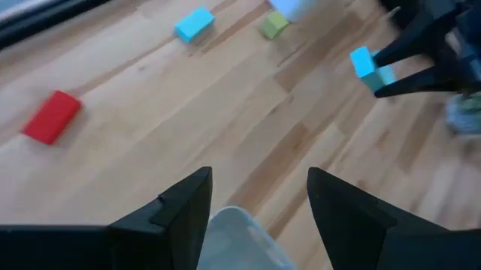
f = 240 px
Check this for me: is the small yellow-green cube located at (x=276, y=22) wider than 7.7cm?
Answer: no
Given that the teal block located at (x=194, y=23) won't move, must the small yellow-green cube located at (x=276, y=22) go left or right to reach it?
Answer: left
